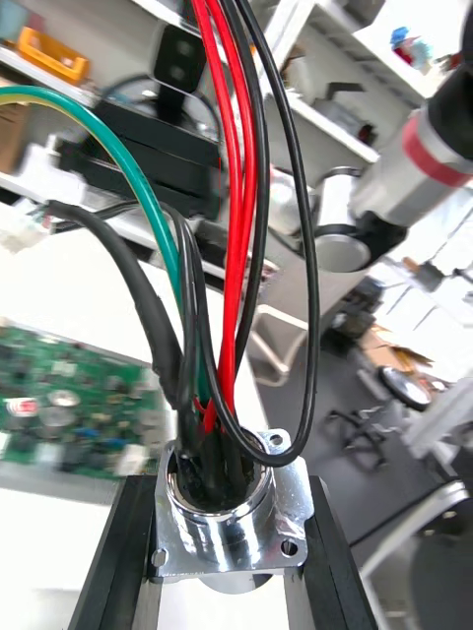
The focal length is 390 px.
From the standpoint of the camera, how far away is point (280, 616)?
42.4cm

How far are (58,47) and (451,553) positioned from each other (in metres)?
2.528

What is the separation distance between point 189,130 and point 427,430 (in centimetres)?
291.0

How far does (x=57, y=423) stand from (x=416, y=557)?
1.056 feet

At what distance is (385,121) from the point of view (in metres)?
2.679

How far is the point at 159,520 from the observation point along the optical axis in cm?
9.3

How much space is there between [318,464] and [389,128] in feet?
7.579

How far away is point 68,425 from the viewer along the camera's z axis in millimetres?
294

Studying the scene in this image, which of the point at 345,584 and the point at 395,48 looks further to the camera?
the point at 395,48

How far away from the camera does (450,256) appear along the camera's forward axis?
301.7cm

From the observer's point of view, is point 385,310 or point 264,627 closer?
point 264,627

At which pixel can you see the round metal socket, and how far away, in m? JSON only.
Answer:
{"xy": [233, 507], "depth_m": 0.093}

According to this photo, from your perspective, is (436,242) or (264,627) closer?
(264,627)

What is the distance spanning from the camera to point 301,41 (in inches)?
92.30

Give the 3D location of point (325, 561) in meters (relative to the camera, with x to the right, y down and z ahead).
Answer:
(0.020, 0.054, 0.083)

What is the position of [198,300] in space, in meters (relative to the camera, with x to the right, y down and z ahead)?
(-0.008, -0.003, 0.091)

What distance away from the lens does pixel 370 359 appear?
3133 millimetres

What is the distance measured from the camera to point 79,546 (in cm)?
34.0
